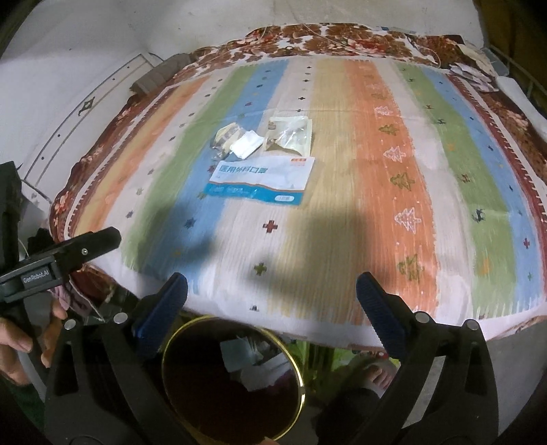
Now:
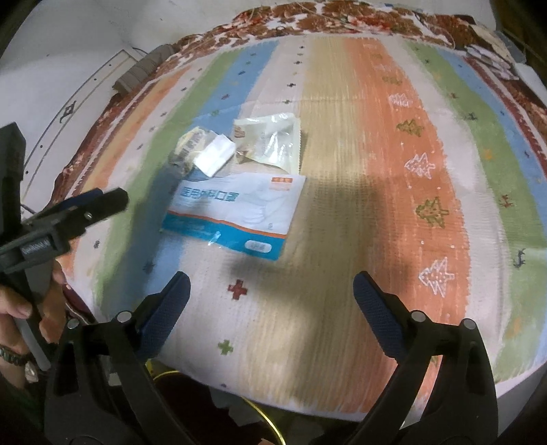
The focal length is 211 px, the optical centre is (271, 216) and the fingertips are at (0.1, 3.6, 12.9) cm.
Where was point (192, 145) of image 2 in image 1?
[228, 136]
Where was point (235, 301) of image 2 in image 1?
[268, 234]
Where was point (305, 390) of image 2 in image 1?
[322, 296]
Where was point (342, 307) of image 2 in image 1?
[344, 233]
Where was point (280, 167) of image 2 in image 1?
[297, 151]
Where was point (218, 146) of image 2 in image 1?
[248, 138]
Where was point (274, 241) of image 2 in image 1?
[296, 194]
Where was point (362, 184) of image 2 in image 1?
[353, 164]
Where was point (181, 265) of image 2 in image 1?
[222, 216]
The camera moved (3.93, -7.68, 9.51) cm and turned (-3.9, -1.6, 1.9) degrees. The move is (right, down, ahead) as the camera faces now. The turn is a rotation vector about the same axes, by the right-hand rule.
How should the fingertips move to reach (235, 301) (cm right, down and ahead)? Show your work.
Same point in image 1: (268, 234)
Lens distortion: too large to triangulate
Depth ~ 18.9 cm
Right of the camera ~ -3.5 cm
Down from the camera ~ 8.2 cm
Offset = (right, down, depth) - fingertips = (-3.5, 8.2, 18.9) - (0.1, 3.6, 12.9) = (-3.6, 4.6, 6.0) cm
Would the fingertips close on that exact spot? no
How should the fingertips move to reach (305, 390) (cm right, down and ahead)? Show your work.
Same point in image 1: (322, 296)
Lens distortion: too large to triangulate
Depth ~ 13.8 cm
Right of the camera ~ 3.0 cm
Down from the camera ~ 15.4 cm
Offset = (right, down, depth) - fingertips = (3.0, 15.4, 13.8) - (0.1, 3.6, 12.9) = (2.9, 11.8, 0.9) cm
Would the fingertips close on that exact spot? no
